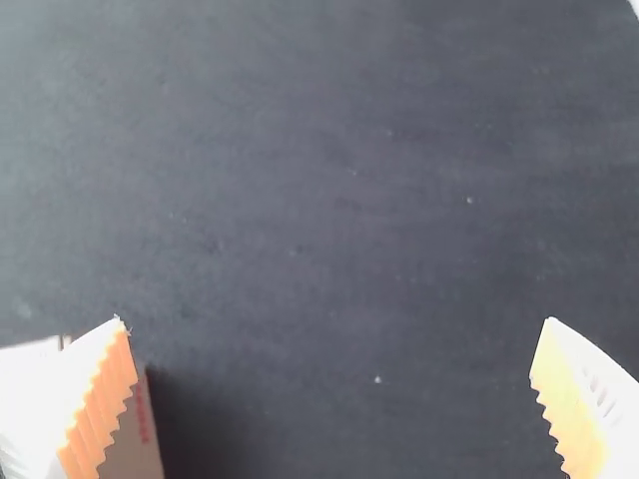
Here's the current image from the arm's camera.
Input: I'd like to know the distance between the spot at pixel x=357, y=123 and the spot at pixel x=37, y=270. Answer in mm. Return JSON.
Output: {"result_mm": 276}
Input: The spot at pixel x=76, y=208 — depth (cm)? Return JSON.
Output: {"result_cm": 39.8}
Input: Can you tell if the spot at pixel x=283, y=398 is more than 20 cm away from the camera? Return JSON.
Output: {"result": true}
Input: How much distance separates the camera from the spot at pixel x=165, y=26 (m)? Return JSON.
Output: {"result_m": 0.455}
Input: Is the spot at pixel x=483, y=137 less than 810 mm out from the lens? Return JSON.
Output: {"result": true}
